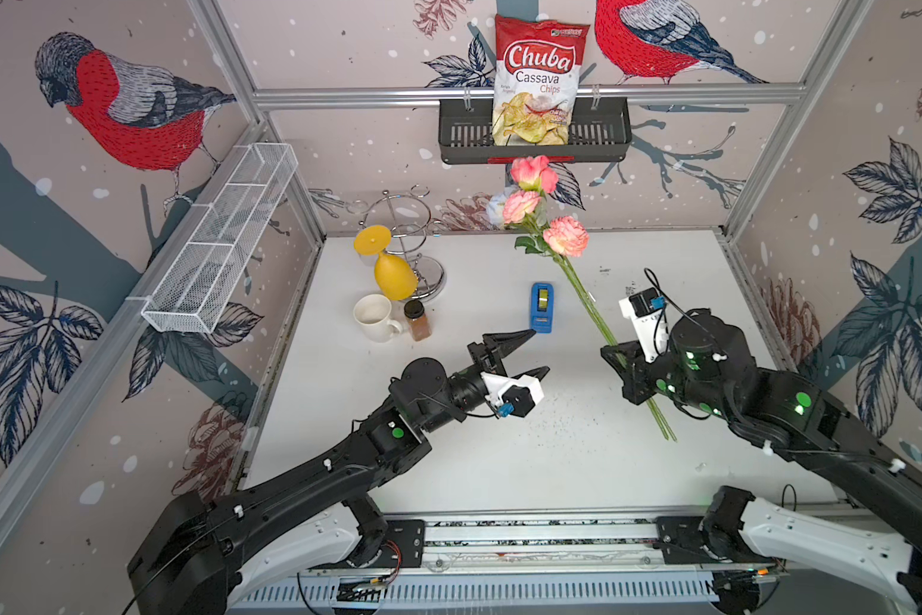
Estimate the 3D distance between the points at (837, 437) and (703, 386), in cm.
12.9
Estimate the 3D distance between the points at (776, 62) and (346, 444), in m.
1.086
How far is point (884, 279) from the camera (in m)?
0.761
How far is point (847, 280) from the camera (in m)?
0.834
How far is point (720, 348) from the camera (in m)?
0.455
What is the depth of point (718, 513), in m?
0.661
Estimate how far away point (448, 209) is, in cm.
123.0
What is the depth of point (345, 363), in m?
0.979
